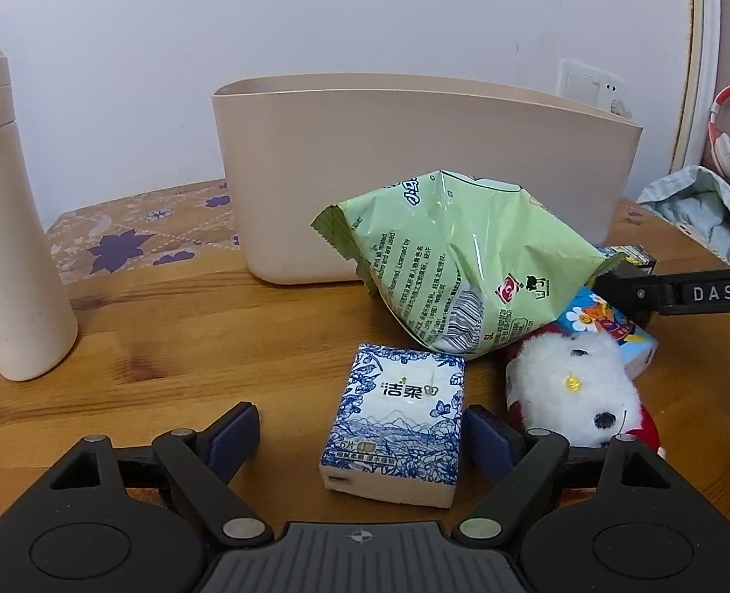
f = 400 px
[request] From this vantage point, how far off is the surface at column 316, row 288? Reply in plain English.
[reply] The depth is 248 millimeters.
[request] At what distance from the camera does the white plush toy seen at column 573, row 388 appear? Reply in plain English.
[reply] It's roughly 119 millimeters from the lens.
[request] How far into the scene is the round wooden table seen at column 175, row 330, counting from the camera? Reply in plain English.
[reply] Roughly 210 millimeters.
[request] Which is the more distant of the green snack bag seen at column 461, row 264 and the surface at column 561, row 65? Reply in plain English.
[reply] That's the surface at column 561, row 65.
